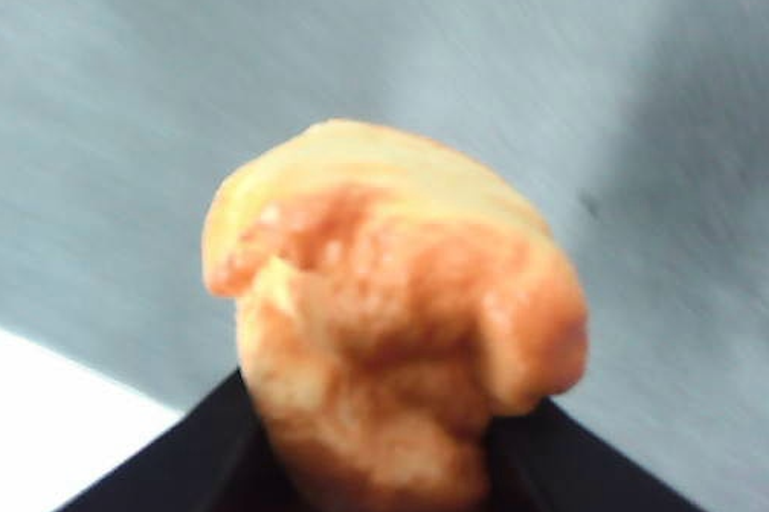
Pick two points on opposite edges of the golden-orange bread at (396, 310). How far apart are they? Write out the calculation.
True size ≈ 5.1 cm
Edges: (299, 136), (484, 467)
Size in the image = √((484 − 299)² + (467 − 136)²) = 379 px
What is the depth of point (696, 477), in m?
0.235
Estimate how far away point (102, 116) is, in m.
0.344
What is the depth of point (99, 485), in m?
0.073
